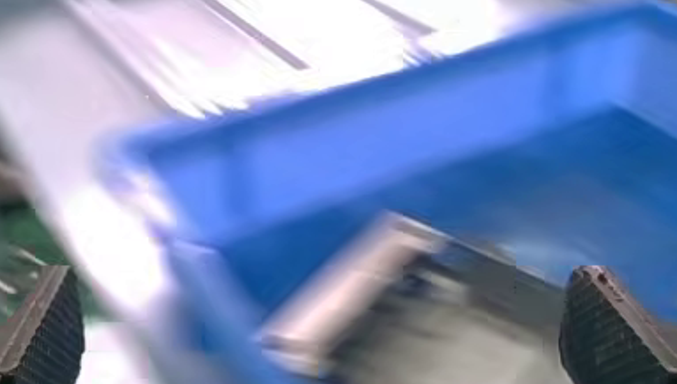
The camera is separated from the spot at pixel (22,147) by 46.8 centimetres.
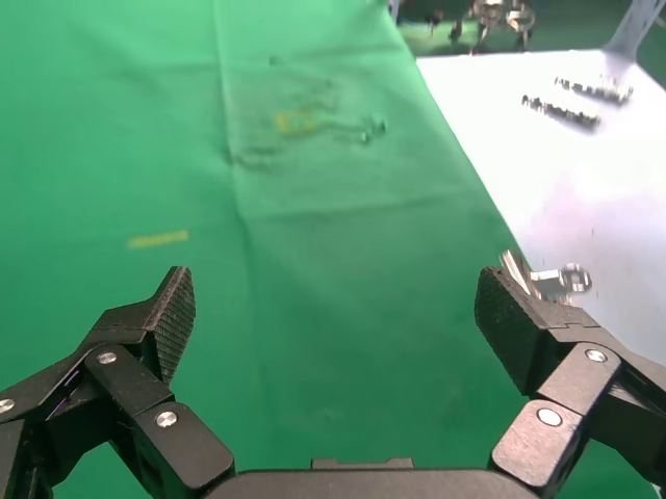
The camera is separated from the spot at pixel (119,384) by 9.0 centimetres.
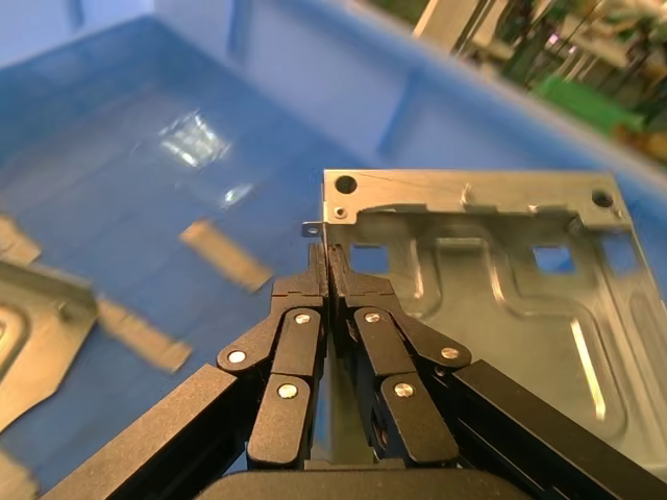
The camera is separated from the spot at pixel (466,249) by 18.9 centimetres.
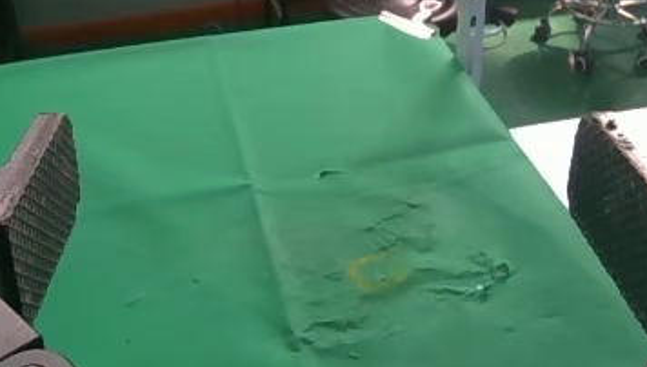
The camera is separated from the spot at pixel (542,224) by 67.0 centimetres.
